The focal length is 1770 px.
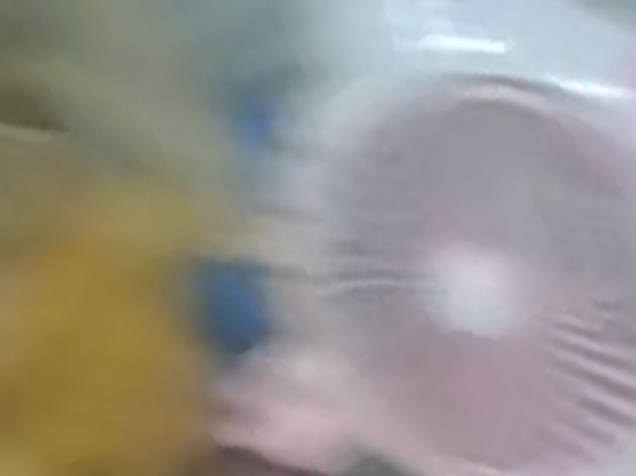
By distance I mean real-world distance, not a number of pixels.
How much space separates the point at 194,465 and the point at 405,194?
0.169 m

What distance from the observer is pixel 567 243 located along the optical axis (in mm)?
824

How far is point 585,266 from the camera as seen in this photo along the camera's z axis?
824 mm

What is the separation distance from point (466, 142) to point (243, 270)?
132 millimetres

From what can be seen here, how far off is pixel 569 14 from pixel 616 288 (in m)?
0.156

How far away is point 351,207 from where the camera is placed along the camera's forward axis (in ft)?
2.868

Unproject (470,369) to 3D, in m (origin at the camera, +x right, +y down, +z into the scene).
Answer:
(0.074, 0.063, 0.853)

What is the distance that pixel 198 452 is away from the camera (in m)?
0.867

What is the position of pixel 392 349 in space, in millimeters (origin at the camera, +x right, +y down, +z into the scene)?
(37, 55, 871)

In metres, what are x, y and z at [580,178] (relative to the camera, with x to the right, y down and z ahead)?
(0.121, -0.027, 0.812)

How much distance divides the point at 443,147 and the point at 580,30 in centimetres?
10.5

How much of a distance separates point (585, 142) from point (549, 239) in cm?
5.0

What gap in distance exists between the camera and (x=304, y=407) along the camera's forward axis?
2.905 ft

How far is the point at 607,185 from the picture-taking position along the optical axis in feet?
2.670

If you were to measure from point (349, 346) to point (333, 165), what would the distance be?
3.58 inches

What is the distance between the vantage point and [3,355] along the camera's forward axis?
772mm

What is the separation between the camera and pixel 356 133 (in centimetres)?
86.4

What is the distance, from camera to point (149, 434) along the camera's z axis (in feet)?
2.781
